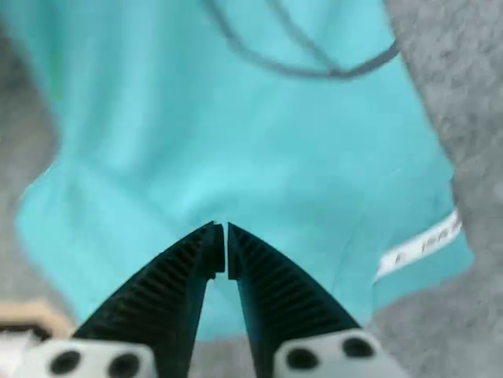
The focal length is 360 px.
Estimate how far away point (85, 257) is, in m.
0.197
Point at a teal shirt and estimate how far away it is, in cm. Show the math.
Pixel: (236, 118)
Edges: (53, 163), (449, 163)
Apparent size = 449 − 53 = 396 px
True size ≈ 19.1 cm
Distance = focal length × true size ÷ apparent size = 360 × 19.1 ÷ 396 = 17.4 cm
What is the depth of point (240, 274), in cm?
11.1
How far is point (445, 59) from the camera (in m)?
0.153
